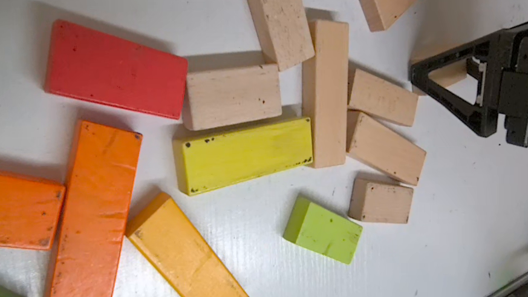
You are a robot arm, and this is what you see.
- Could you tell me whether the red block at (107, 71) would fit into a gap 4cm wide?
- Yep
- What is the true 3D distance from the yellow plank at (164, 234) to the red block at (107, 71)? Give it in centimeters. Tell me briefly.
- ~8.1cm
